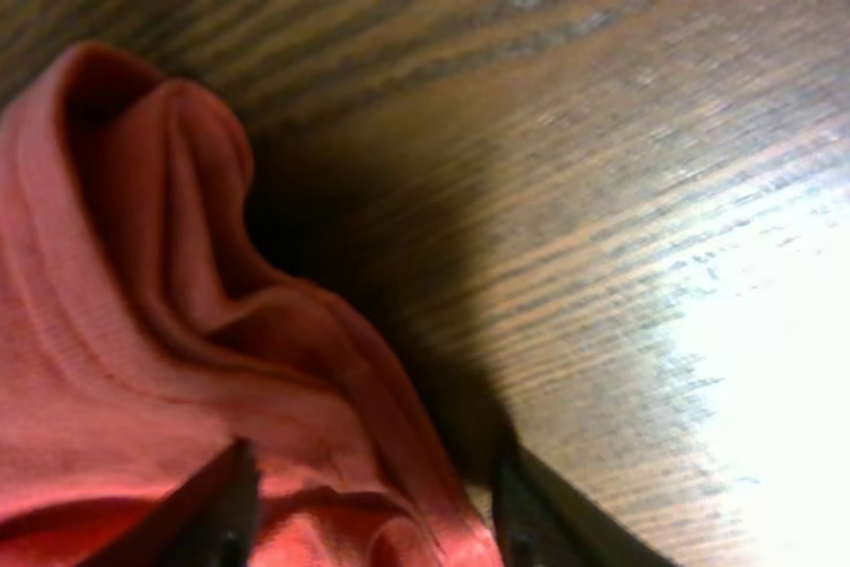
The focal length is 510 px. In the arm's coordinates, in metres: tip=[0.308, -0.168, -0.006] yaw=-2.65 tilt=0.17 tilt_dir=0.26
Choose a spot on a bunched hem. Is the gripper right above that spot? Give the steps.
Bunched hem: pixel (112, 315)
Where the gripper would land: (373, 469)
Error right in the picture ≈ -0.030 m
Error up in the picture ≈ 0.040 m
Picture right, in the arm's axes = (cos(yaw), sin(yaw)) = (cos(-2.65), sin(-2.65)) = (-0.882, -0.472)
Picture up, in the arm's axes = (-sin(yaw), cos(yaw)) = (0.472, -0.882)
Move = error right × picture right + error up × picture up = -0.030 × (-0.882, -0.472) + 0.040 × (0.472, -0.882) = (0.045, -0.021) m
New position = tip + move = (0.308, -0.168) + (0.045, -0.021) = (0.353, -0.189) m
Length of the move = √(0.045² + (-0.021)²) = 0.050 m
Lined up (within 0.02 m)? 0.050 ≥ 0.02, so no
